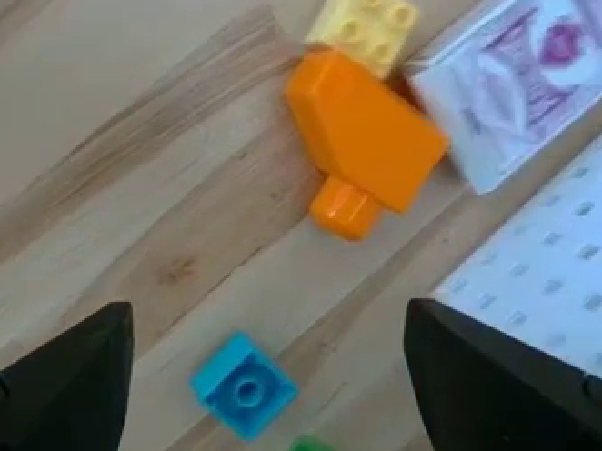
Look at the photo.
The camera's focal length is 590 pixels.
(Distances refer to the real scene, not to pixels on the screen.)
From the spot at (151, 131) to the spot at (179, 450) it is 14.7 cm.
From the spot at (315, 239) to the spot at (188, 313) it is 6.6 cm.
The spot at (353, 180) appears at a camera distance of 23.6 cm.
